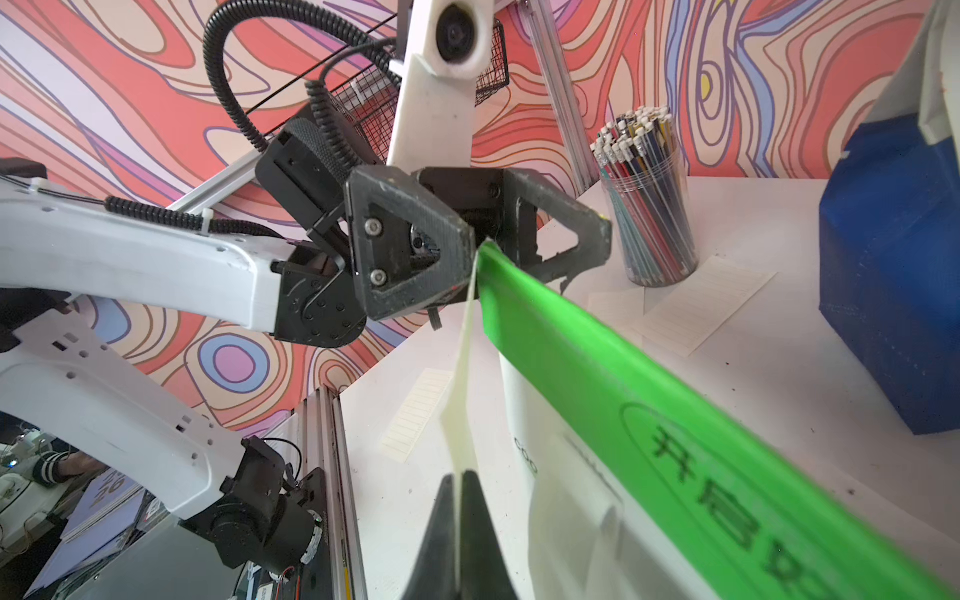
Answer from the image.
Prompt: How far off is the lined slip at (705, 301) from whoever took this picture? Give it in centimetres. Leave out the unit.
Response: 39

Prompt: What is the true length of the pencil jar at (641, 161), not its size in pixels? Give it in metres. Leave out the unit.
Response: 0.19

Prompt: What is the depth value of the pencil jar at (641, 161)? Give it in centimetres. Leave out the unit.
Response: 36

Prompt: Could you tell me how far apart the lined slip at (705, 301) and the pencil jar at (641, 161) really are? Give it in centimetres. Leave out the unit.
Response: 17

